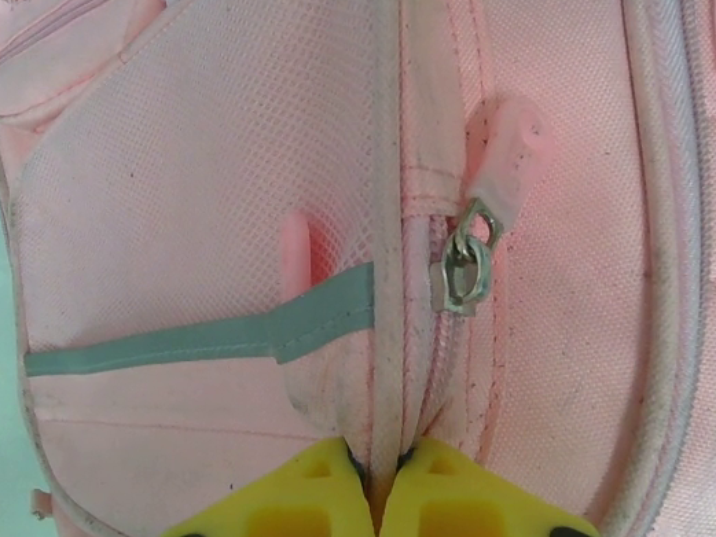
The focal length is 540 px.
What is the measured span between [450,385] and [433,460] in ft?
0.04

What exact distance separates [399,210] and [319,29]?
0.133 feet

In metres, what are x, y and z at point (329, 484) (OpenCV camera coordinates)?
(-0.004, 0.030, 0.075)

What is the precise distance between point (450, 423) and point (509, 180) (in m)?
0.04

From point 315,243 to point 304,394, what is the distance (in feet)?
0.09

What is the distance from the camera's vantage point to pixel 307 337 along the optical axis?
0.09 metres

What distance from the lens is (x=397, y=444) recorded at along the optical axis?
0.08 meters

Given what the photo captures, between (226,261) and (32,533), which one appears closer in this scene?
(226,261)

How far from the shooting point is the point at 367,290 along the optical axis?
0.271 feet

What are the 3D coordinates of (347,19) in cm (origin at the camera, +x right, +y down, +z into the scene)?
(-0.2, -4.3, 9.4)

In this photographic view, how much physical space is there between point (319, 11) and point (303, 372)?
0.07 metres

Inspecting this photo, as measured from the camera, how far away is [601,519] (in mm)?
105

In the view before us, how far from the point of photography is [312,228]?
0.330 ft

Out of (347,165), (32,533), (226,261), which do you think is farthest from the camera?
(32,533)

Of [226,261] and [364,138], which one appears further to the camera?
[226,261]

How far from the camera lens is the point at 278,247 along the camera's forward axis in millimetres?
108

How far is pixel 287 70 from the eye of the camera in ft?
0.35

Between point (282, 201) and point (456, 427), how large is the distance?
5.4cm

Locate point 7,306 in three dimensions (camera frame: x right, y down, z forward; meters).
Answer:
(-0.235, 0.026, 0.364)

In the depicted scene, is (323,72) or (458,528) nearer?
(458,528)

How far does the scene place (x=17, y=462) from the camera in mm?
367

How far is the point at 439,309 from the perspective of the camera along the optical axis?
0.08m

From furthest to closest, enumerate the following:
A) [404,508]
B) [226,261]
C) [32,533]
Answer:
1. [32,533]
2. [226,261]
3. [404,508]
